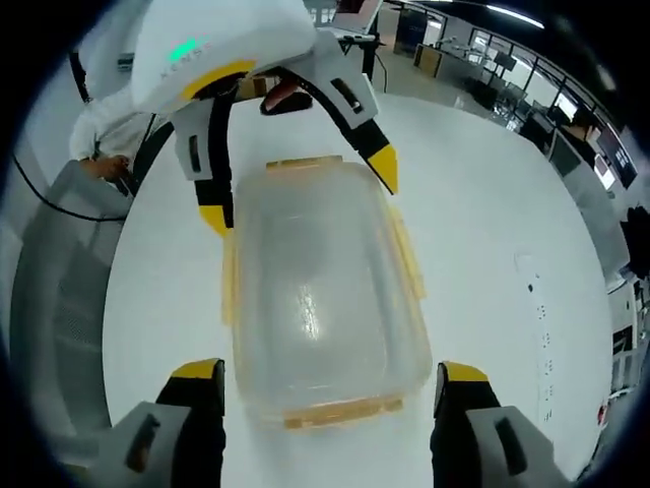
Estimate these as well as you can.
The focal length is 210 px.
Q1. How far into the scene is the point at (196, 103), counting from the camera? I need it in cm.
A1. 8.4 centimetres.

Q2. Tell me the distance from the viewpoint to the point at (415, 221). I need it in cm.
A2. 22.6 centimetres.

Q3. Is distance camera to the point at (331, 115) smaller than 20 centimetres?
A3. Yes.

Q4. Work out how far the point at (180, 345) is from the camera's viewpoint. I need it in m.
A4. 0.163 metres.

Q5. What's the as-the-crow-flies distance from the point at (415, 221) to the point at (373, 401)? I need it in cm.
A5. 19.0 centimetres.

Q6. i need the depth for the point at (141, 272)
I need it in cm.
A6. 19.3 centimetres.

